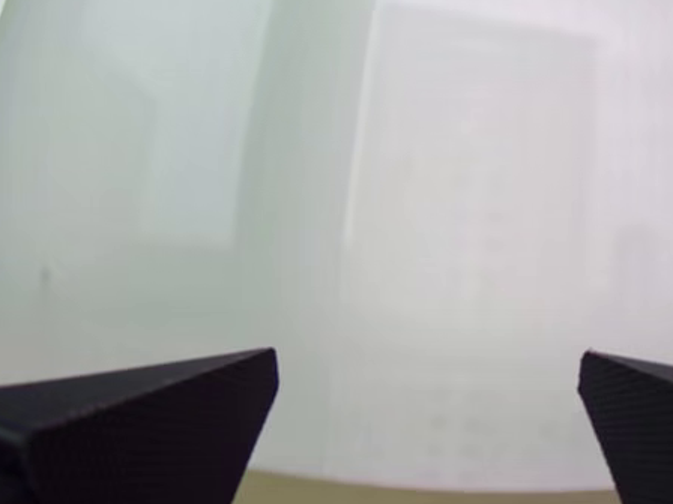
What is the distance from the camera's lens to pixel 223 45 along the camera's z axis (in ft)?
2.003

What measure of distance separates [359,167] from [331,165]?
0.033m

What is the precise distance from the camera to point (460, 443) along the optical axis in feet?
1.843

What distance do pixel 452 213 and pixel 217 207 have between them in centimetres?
27.4

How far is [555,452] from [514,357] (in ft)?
0.437

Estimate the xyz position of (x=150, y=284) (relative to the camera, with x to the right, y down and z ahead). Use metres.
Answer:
(-0.226, 0.040, 0.601)

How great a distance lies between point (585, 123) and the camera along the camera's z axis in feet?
1.873

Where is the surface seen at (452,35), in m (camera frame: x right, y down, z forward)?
(0.136, -0.268, 0.587)

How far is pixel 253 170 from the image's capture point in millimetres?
599

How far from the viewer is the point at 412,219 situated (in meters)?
0.582

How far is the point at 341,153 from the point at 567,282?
304 millimetres

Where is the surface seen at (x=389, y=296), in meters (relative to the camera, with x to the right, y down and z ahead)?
(0.059, 0.050, 0.580)

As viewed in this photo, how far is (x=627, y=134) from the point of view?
56.6 cm

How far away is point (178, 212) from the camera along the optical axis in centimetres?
60.3

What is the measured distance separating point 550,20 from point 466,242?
0.313 m

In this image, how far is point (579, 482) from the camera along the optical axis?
54.4 centimetres

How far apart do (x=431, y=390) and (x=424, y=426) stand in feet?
0.144

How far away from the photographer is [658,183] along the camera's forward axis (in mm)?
561
